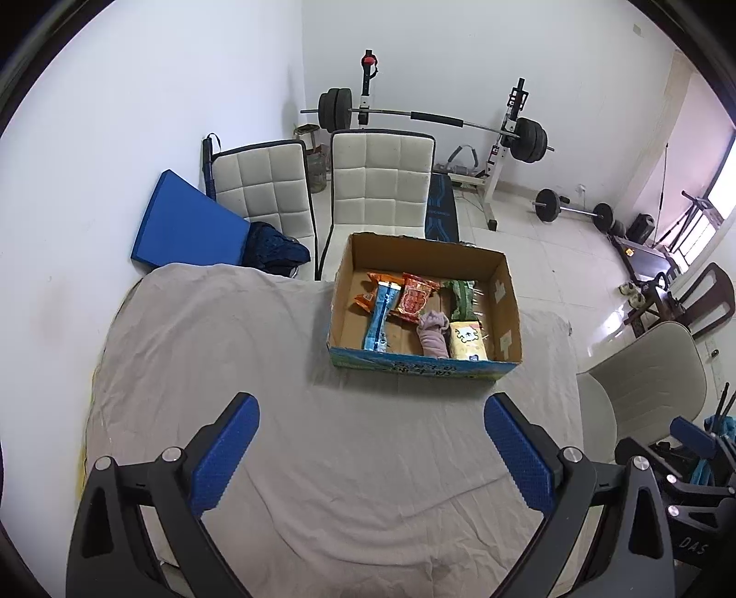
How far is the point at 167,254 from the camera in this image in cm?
63.8

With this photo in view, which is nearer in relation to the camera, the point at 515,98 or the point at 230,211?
the point at 230,211

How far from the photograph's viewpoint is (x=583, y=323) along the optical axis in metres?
1.418

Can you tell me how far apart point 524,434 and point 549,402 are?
53.3 centimetres

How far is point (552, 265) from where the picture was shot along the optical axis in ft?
5.451

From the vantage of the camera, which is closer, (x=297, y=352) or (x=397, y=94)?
(x=297, y=352)

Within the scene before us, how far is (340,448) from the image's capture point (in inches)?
17.05

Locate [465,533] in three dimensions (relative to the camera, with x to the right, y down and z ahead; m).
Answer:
(0.162, 0.378, 0.348)

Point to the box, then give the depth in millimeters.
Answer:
(423, 366), 450 millimeters

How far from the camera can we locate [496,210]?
192.7 centimetres

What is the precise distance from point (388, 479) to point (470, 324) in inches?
12.40

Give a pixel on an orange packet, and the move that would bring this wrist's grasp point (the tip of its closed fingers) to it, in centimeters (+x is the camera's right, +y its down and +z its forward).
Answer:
[368, 299], offset (-0.1, -5.5, 41.5)

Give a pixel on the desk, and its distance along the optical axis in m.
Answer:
(230, 368), 0.492 m

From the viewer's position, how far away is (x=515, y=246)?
1.726 meters

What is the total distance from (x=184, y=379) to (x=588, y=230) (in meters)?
2.910

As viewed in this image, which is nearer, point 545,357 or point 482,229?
point 545,357

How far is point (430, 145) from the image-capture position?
0.876m

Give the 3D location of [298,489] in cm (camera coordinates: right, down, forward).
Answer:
(-11.6, 29.4, 38.7)

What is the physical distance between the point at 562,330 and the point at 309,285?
0.606m

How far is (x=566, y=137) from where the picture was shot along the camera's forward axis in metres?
1.486
